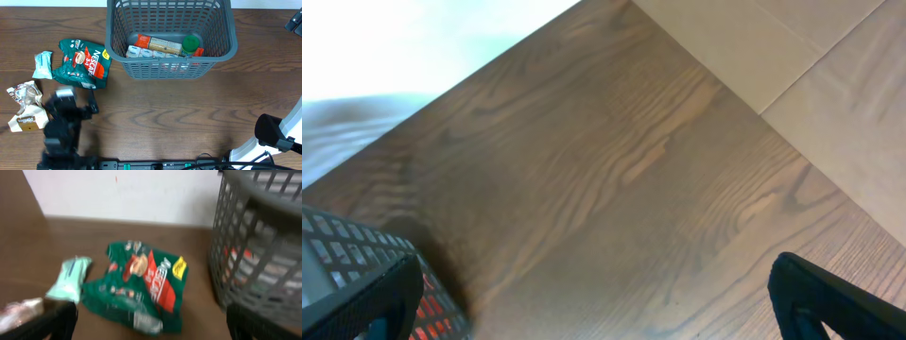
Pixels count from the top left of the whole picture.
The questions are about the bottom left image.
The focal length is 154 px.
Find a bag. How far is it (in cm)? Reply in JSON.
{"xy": [141, 283], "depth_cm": 30.9}
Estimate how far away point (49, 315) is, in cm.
7.3
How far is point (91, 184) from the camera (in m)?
0.560
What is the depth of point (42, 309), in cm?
31.9
